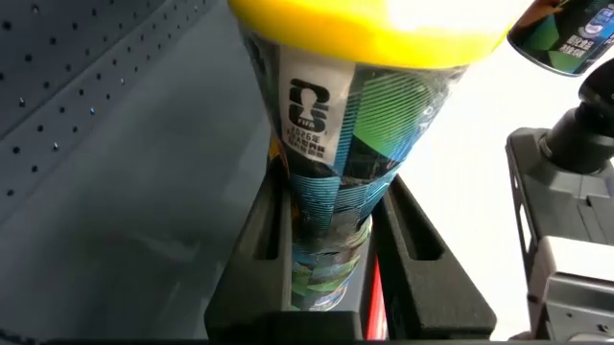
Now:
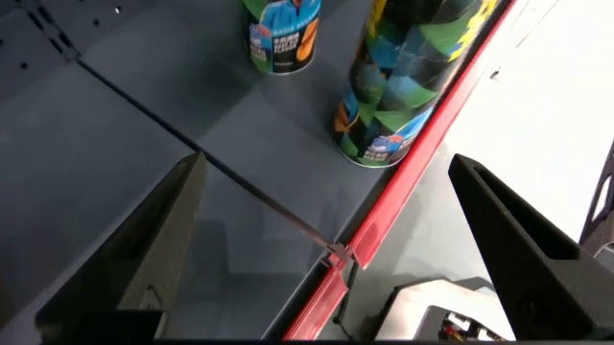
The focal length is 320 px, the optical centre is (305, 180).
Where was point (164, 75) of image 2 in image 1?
[67, 286]
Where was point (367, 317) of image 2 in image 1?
out of view
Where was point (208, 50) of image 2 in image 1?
[119, 232]
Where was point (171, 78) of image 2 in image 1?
[78, 287]
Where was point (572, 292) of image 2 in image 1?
on the gripper
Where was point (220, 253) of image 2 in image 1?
out of view
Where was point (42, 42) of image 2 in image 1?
out of view
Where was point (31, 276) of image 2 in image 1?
out of view
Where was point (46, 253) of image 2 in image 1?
out of view
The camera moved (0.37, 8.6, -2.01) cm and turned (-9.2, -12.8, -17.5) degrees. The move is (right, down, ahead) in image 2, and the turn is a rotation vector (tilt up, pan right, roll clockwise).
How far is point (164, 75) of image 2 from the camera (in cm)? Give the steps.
In image 1: (67, 286)
Lens distortion: small
With the camera's turn undone = (67, 286) rotated by (9.2, 12.8, 17.5) degrees = (157, 168)
Shift in y = 168 - 75 = 93 px
Pixels from centre = 168 - 180 = -12 px
Depth = (focal length · move down - pixels from centre · move ahead) / shift = (320 · 8.6 - (-12) · (-2.01)) / 93 = (2752 - 24.12) / 93 = 2727.88 / 93 = 29.3 cm
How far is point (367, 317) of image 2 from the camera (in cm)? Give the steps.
In image 1: out of view, so can't triangulate
Depth ≈ 106.6 cm
